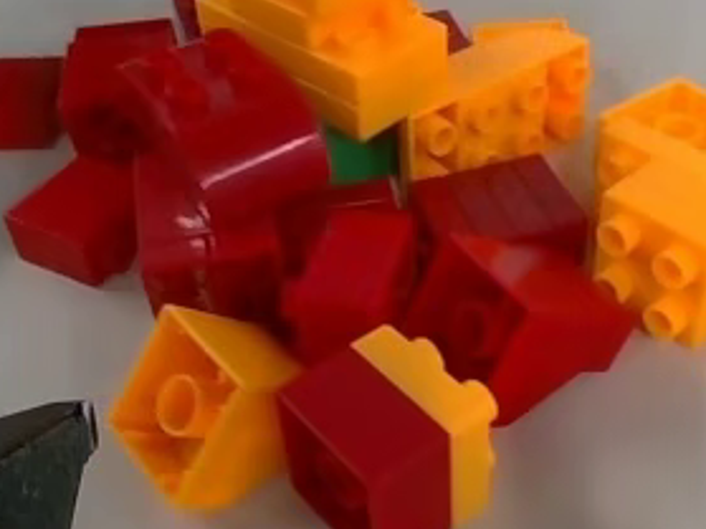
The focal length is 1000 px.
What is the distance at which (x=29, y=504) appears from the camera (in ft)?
0.279

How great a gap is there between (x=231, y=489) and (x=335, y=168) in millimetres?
88

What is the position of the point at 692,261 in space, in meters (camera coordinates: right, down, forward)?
(0.073, -0.001, 0.212)

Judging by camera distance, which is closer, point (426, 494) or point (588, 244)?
point (426, 494)

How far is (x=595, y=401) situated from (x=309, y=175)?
0.081 meters

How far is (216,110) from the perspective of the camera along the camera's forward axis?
0.748ft

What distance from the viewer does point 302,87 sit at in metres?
0.244

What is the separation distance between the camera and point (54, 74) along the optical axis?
302mm

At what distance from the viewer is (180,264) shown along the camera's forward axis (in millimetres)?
215

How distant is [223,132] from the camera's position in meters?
0.224

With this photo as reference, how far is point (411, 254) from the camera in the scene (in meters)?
0.220

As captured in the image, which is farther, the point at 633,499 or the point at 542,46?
the point at 542,46

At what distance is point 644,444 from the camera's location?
206 millimetres

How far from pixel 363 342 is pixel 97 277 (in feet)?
0.288

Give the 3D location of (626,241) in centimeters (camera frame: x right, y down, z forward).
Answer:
(6.1, -0.5, 22.0)

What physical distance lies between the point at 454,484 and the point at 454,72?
4.78 inches

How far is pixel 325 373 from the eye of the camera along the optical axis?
188 mm

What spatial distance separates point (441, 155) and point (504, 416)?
80 millimetres

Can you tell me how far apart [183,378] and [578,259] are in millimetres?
104

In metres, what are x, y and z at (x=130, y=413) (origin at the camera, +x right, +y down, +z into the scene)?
(-0.045, 0.030, 0.202)
